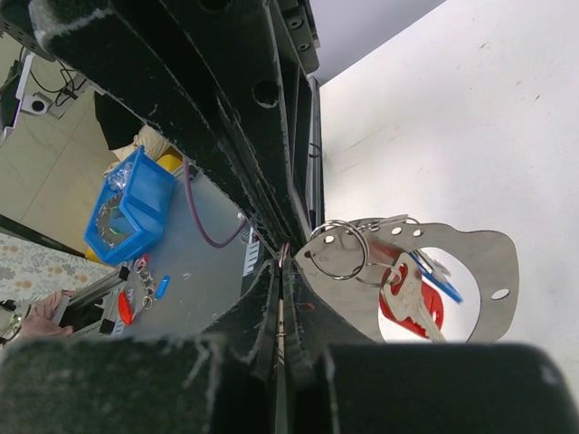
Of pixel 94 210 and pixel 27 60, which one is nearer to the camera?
pixel 27 60

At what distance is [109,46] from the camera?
92mm

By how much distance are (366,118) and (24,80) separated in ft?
1.96

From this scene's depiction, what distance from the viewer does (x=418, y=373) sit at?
3.1cm

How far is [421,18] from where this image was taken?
2.125ft

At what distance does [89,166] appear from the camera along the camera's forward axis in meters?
2.78

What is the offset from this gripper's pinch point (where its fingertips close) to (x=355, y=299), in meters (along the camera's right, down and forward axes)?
(0.029, 0.013, 0.004)

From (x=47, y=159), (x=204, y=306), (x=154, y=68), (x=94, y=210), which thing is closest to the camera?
(x=154, y=68)

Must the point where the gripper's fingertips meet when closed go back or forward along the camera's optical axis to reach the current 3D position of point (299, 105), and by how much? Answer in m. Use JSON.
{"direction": "forward", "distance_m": 0.022}

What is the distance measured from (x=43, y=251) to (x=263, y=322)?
2691mm

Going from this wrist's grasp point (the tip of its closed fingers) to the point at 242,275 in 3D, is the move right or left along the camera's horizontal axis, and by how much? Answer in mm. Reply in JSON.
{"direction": "left", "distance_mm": 67}

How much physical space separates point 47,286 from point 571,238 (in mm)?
2578

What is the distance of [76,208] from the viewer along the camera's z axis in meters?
2.66

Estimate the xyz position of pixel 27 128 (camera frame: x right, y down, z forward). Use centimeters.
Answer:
(-170.3, -57.4, 250.5)

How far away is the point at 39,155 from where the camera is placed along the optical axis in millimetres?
2542

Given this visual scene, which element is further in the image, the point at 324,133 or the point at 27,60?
the point at 27,60

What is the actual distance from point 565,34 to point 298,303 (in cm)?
49.2

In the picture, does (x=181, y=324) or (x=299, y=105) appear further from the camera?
(x=181, y=324)

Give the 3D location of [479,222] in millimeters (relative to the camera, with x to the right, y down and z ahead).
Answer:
(182, 6, 375)

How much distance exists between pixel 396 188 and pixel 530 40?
0.23 meters

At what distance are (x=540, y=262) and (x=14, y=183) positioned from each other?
2.85m

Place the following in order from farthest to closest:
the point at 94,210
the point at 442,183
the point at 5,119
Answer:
1. the point at 94,210
2. the point at 5,119
3. the point at 442,183

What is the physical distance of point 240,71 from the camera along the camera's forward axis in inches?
4.16

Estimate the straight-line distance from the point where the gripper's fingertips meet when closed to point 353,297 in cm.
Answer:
3.1

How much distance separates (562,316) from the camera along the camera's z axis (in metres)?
0.29

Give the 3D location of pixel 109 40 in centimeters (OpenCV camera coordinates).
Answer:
(-4.2, -4.1, 9.0)

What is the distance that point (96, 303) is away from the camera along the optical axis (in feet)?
2.98
